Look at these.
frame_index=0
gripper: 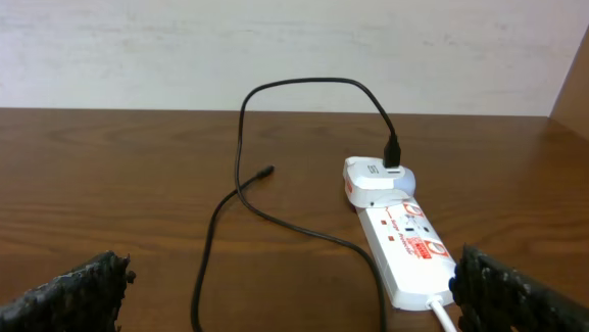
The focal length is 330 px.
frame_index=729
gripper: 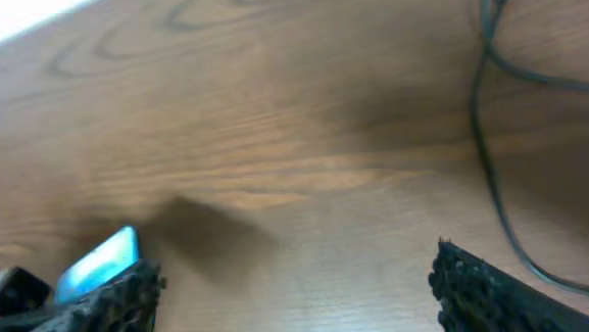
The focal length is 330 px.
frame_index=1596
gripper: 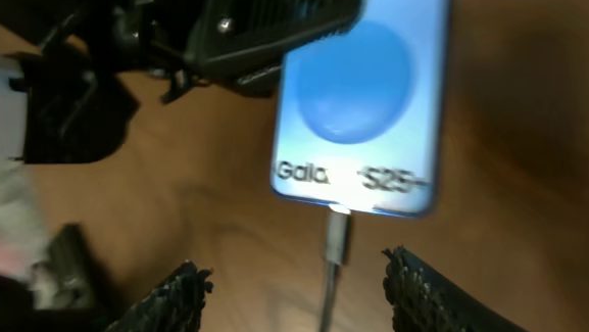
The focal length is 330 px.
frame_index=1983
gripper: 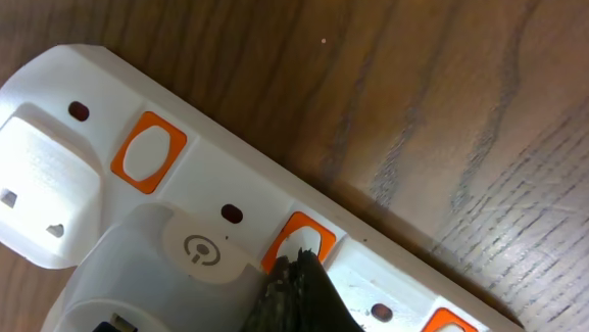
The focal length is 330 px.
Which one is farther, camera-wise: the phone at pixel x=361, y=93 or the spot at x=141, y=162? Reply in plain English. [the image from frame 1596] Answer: From the camera's viewpoint, the farther of the phone at pixel x=361, y=93 and the spot at x=141, y=162 is the spot at x=141, y=162.
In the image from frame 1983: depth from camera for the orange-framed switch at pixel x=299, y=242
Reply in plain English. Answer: In camera coordinates, the orange-framed switch at pixel x=299, y=242 has a depth of 10.5 cm.
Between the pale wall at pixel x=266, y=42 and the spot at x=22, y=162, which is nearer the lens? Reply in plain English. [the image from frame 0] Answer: Of the pale wall at pixel x=266, y=42 and the spot at x=22, y=162, the one nearer the lens is the spot at x=22, y=162.
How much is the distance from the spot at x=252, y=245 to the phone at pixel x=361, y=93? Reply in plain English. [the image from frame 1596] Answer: The phone at pixel x=361, y=93 lies at a distance from the spot at x=252, y=245 of about 26.9 cm.
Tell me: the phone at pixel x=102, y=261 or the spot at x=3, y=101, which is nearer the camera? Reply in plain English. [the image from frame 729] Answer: In the comparison between the phone at pixel x=102, y=261 and the spot at x=3, y=101, the closer to the camera is the phone at pixel x=102, y=261.
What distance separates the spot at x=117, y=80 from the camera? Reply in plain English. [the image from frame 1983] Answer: The spot at x=117, y=80 appears at a camera distance of 9.9 cm.
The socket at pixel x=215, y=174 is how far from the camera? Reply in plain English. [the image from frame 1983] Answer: The socket at pixel x=215, y=174 lies at roughly 10.2 cm from the camera.
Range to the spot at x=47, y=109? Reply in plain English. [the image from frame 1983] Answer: The depth of the spot at x=47, y=109 is 9.6 cm.
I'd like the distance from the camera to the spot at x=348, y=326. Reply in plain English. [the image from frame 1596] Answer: In camera coordinates, the spot at x=348, y=326 has a depth of 29.3 cm.
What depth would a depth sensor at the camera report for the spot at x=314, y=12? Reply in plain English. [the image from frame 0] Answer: The distance from the camera to the spot at x=314, y=12 comes out to 52.7 cm.
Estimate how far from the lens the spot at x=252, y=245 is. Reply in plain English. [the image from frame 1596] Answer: In camera coordinates, the spot at x=252, y=245 has a depth of 36.6 cm.
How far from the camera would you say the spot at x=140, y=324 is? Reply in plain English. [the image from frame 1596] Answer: Seen from the camera, the spot at x=140, y=324 lies at a depth of 6.0 cm.
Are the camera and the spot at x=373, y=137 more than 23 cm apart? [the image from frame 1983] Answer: nope
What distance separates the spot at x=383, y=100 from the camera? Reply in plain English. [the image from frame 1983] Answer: The distance from the camera to the spot at x=383, y=100 is 10.9 cm.
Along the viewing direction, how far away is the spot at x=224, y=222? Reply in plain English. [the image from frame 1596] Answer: The distance from the camera to the spot at x=224, y=222 is 39.5 cm.
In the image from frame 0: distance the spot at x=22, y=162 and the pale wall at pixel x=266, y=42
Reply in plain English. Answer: The distance separating the spot at x=22, y=162 and the pale wall at pixel x=266, y=42 is roughly 39.8 cm.
